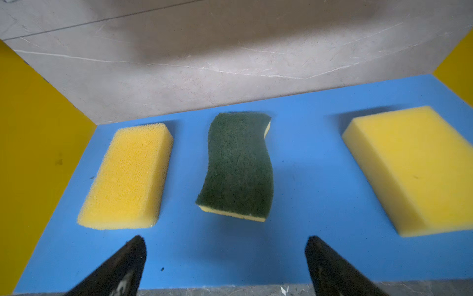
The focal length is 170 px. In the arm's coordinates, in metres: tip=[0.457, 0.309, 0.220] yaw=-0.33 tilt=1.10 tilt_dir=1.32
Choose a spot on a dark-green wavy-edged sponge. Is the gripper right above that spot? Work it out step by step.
Dark-green wavy-edged sponge: pixel (237, 190)
Where the gripper would land: (235, 255)
Gap right in the picture ≈ 0.005 m
Gap up in the picture ≈ 0.046 m
Picture right, in the arm's axes = (cos(yaw), sin(yaw)) = (cos(-0.33), sin(-0.33)) = (0.946, -0.324)
Picture up, in the arm's axes = (-sin(yaw), cos(yaw)) = (0.324, 0.946)
Move = gap right * picture right + gap up * picture up = 0.005 * (0.946, -0.324) + 0.046 * (0.324, 0.946) = (0.020, 0.042) m
Goal = tip + move = (0.457, 0.309) + (0.020, 0.042) = (0.477, 0.351) m
Distance to move = sqrt(0.020^2 + 0.042^2) = 0.047 m
Lined up (within 0.02 m)? 0.047 >= 0.02, so no
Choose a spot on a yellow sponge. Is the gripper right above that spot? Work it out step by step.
Yellow sponge: pixel (413, 155)
Where the gripper would land: (235, 255)
Gap right in the picture ≈ 0.154 m
Gap up in the picture ≈ 0.061 m
Picture right, in the arm's axes = (cos(yaw), sin(yaw)) = (cos(-0.33), sin(-0.33)) = (0.946, -0.324)
Picture up, in the arm's axes = (-sin(yaw), cos(yaw)) = (0.324, 0.946)
Move = gap right * picture right + gap up * picture up = 0.154 * (0.946, -0.324) + 0.061 * (0.324, 0.946) = (0.165, 0.008) m
Goal = tip + move = (0.457, 0.309) + (0.165, 0.008) = (0.622, 0.317) m
Distance to move = sqrt(0.165^2 + 0.008^2) = 0.165 m
Lined up (within 0.02 m)? 0.165 >= 0.02, so no
